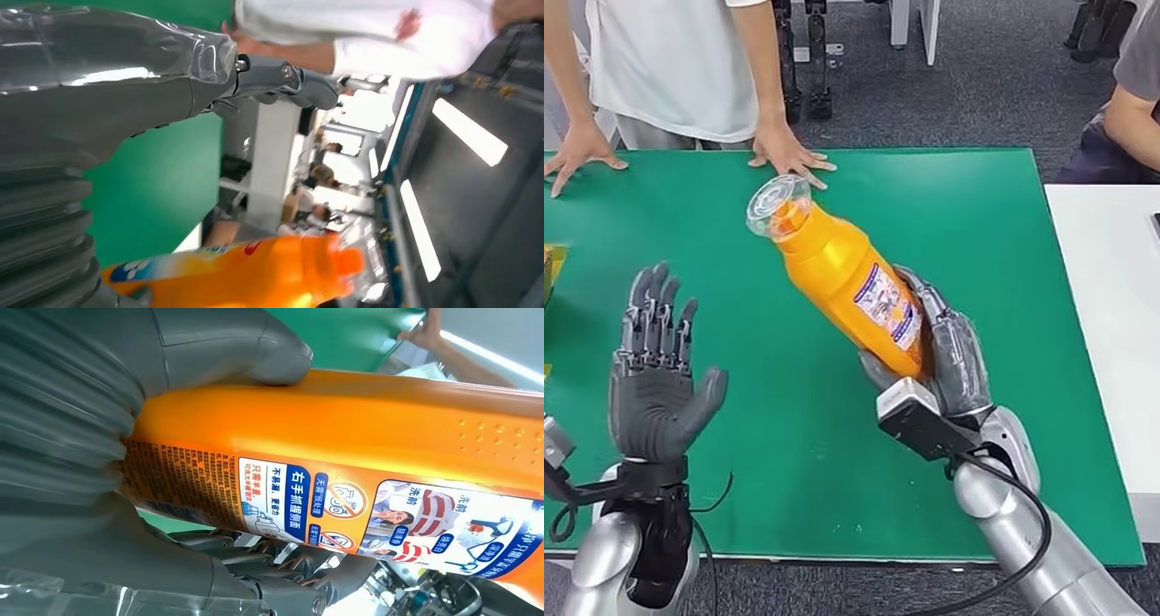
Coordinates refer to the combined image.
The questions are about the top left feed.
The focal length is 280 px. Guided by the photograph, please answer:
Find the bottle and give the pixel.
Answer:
(243, 273)

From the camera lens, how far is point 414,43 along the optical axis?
2.287 ft
